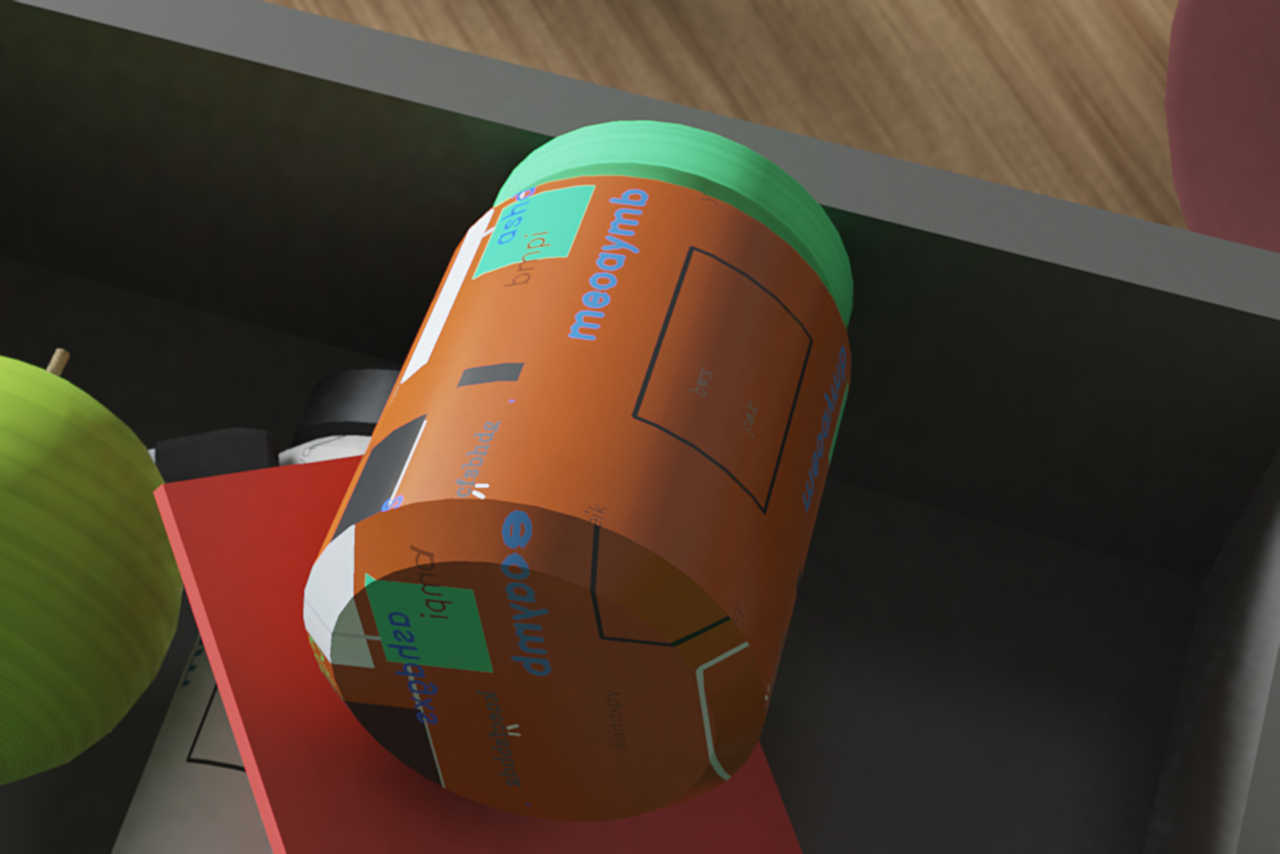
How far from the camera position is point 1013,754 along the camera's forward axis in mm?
471

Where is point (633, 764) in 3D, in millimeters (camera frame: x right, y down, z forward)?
(-1, 49, 340)

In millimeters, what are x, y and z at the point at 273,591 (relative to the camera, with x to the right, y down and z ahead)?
(-57, 26, 366)

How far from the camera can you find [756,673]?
1.076ft

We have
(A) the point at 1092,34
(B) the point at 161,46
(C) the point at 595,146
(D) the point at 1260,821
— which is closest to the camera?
(D) the point at 1260,821

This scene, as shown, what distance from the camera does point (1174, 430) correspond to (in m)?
0.426

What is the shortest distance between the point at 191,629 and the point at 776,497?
188 millimetres

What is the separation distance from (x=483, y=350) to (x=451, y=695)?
50mm

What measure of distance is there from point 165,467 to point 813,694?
0.460 feet

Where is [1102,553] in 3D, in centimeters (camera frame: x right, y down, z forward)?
(9.6, 2.6, 48.8)

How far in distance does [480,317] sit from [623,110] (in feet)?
0.214

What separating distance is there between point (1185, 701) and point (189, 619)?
0.204 metres

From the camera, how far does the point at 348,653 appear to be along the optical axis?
0.338 m

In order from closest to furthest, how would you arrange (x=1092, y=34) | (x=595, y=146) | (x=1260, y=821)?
(x=1260, y=821)
(x=595, y=146)
(x=1092, y=34)

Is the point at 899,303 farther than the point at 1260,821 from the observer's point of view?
Yes

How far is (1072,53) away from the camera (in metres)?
0.540

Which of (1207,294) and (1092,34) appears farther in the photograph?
(1092,34)

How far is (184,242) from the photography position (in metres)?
0.485

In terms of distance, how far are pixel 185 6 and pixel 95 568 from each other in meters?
0.103

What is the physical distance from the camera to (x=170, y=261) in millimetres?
497

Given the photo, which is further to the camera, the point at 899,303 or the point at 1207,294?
the point at 899,303

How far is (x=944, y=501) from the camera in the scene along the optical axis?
488 millimetres

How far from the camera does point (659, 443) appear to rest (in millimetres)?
328
